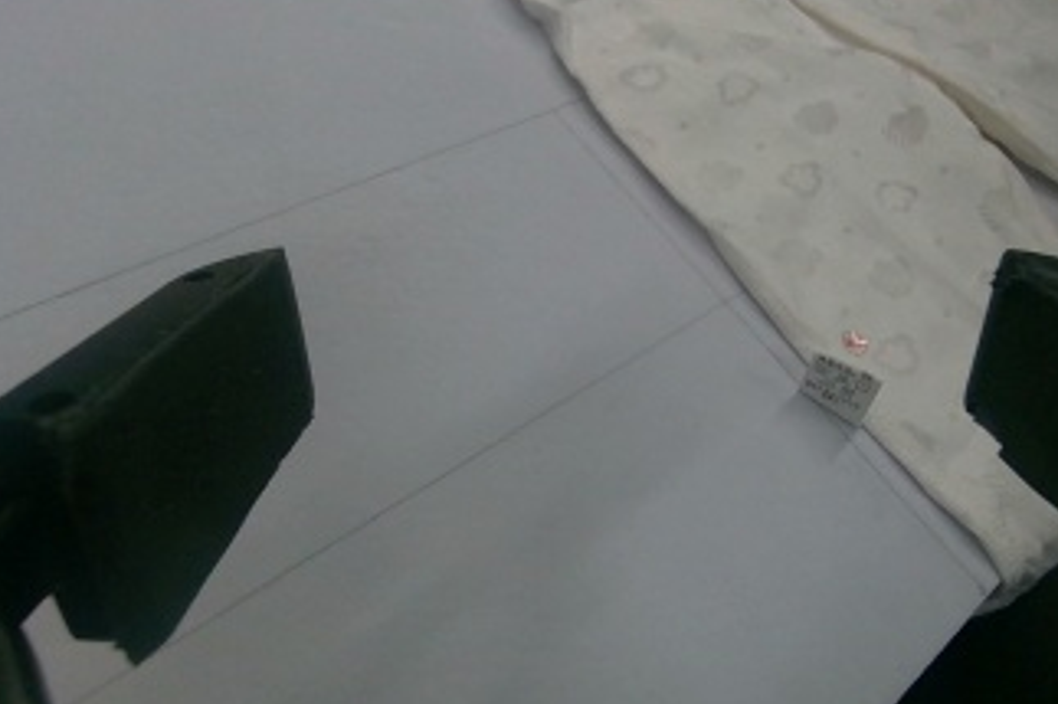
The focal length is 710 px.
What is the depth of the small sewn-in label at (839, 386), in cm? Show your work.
Real size ≈ 1.8 cm
Opposite edges: (808, 371), (869, 402)
Size in pixels = √((869 − 808)² + (402 − 371)²) = 68 px
Distance = focal length × real size / size in pixels = 710 × 1.8 / 68 = 18.8 cm
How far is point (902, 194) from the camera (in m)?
0.257
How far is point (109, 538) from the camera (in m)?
0.060
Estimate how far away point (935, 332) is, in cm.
22.8
